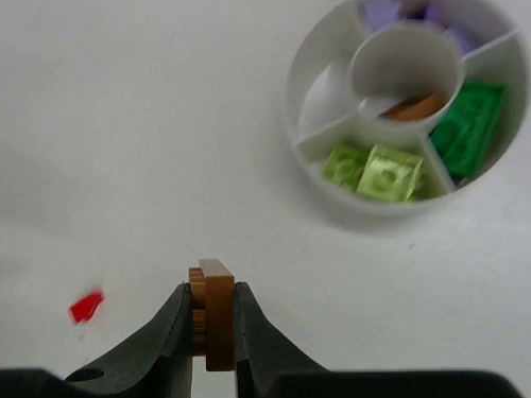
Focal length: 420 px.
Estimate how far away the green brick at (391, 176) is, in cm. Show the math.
Physical size: about 3.3 cm
Opposite edges: (365, 168), (416, 184)
Apparent size = sqrt((416 - 365)^2 + (184 - 168)^2) = 53 px
Distance from the camera = focal length * physical size / apparent size = 420 * 3.3 / 53 = 26.2 cm
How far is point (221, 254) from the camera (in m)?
0.390
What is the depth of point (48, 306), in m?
0.440
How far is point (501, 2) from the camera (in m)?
0.335
